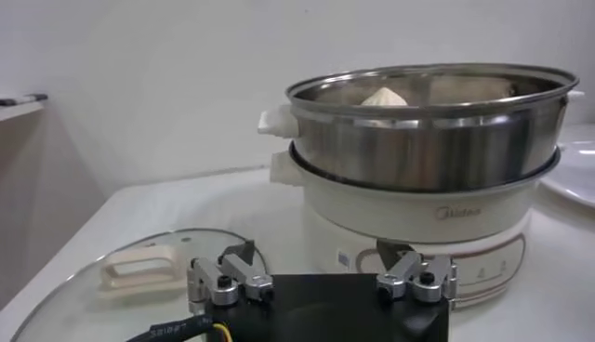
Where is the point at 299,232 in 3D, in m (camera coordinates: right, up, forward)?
(-0.001, -0.091, 0.474)

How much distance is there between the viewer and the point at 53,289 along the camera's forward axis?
0.406m

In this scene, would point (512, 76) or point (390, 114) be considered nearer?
point (390, 114)

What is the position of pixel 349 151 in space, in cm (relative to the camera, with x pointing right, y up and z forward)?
(4.3, 1.9, 26.9)

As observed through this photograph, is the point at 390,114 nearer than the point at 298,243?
Yes

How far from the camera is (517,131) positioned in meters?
0.232

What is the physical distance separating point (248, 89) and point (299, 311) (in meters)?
0.581

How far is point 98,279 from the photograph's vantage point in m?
0.414

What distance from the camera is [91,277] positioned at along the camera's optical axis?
0.419m

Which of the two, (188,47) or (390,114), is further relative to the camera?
(188,47)

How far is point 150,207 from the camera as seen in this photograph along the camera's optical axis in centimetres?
59.4

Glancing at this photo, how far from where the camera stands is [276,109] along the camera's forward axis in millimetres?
371

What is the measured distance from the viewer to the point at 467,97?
1.407 feet

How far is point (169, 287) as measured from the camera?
0.352m

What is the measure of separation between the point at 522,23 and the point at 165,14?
29.49 inches

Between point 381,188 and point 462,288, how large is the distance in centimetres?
13.4

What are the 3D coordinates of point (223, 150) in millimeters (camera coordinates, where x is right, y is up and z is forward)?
(-177, 55, 702)

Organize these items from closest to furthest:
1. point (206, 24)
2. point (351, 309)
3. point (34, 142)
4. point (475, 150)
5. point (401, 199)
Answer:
point (351, 309) → point (475, 150) → point (401, 199) → point (206, 24) → point (34, 142)

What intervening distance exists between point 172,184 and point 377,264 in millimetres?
537

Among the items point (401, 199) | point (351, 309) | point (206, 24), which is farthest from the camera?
point (206, 24)

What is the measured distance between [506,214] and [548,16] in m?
0.647

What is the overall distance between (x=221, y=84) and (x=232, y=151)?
0.150m

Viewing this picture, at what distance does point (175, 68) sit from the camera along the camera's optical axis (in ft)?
2.047
